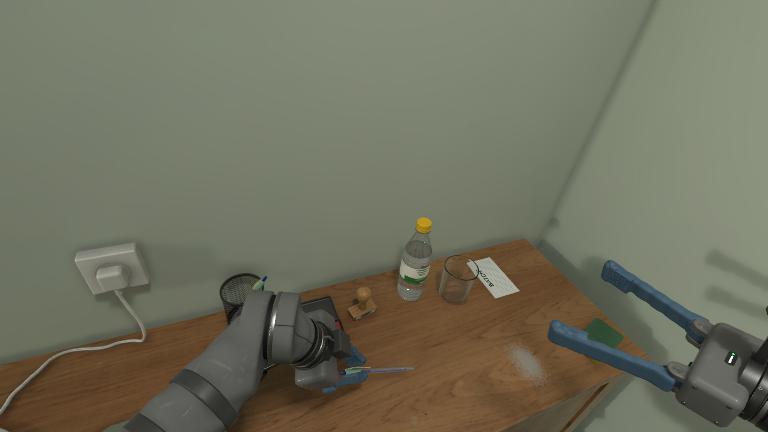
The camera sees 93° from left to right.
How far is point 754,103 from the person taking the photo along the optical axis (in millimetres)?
658

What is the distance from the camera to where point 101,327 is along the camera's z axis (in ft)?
2.334

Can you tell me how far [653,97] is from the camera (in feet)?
2.650

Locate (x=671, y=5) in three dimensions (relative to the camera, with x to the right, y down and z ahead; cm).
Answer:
(58.7, -42.9, 74.9)

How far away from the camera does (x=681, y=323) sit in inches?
17.27

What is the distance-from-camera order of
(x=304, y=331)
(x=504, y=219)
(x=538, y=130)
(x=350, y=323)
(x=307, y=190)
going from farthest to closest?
(x=504, y=219) → (x=538, y=130) → (x=350, y=323) → (x=307, y=190) → (x=304, y=331)

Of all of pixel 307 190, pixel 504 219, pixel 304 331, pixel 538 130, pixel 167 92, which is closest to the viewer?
pixel 304 331

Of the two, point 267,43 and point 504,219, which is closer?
point 267,43

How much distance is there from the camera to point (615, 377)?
0.770 metres

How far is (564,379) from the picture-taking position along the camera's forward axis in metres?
0.743

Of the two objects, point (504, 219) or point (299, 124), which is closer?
point (299, 124)

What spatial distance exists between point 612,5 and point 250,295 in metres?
0.859

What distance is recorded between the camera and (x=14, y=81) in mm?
448

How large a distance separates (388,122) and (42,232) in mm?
585

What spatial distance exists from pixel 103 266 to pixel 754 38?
1.186 metres

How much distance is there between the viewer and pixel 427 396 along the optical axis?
0.686 metres

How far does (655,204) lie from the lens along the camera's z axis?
0.841 m

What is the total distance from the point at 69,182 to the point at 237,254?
28.8 centimetres

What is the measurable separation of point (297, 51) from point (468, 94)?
1.130 ft

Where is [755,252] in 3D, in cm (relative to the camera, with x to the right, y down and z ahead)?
(70.0, 6.9, 69.1)

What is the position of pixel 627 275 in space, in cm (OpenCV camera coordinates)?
(32.3, 7.9, 48.6)

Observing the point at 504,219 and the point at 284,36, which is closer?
the point at 284,36

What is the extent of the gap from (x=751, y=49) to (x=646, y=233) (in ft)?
1.322
